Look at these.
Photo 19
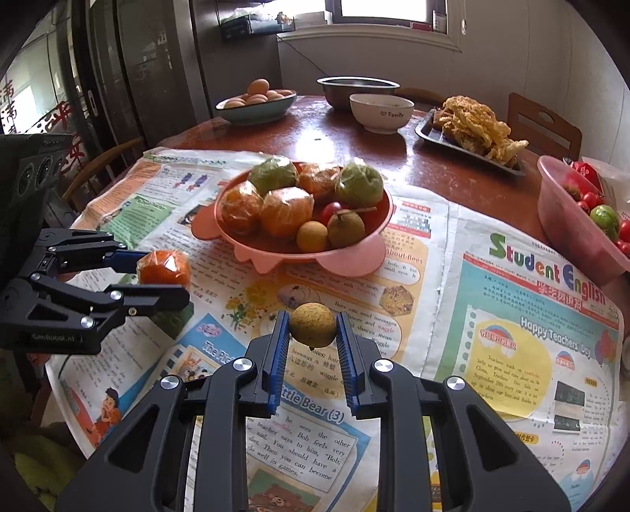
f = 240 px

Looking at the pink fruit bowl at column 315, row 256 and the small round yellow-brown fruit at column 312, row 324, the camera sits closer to the small round yellow-brown fruit.
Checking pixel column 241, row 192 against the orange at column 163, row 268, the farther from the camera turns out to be pixel column 241, row 192.
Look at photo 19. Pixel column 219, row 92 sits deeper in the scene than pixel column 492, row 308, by 0.584 m.
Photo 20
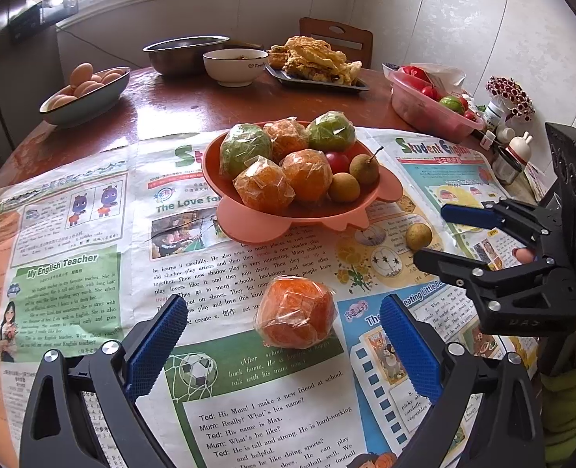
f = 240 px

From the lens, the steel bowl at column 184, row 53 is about 0.327 m away.
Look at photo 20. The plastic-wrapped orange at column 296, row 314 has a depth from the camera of 0.107 m.
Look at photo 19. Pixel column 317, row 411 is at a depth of 0.115 m.
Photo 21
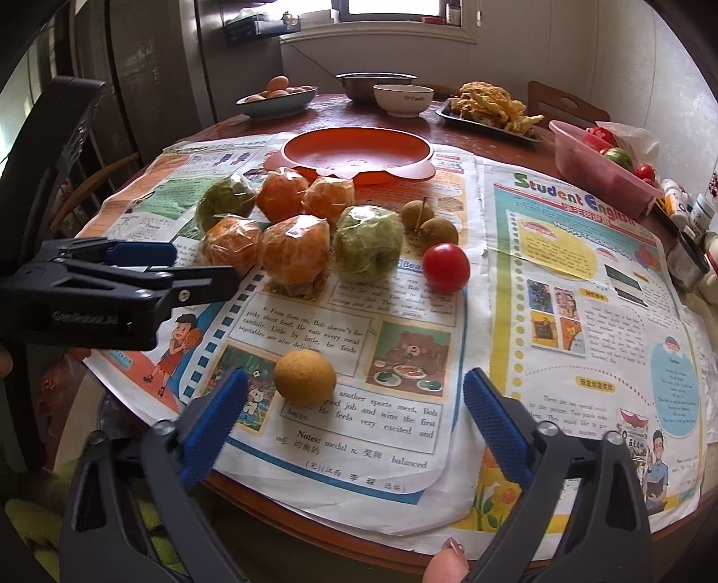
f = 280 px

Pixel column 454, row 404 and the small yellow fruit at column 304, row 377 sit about 0.070 m from each other.
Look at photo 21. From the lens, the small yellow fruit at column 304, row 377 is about 0.108 m away.
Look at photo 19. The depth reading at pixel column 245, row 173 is 0.234 m.
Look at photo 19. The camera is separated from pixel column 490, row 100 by 0.713 m.
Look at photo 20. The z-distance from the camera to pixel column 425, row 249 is 0.144 m.
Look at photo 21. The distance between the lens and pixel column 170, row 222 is 0.232 m.
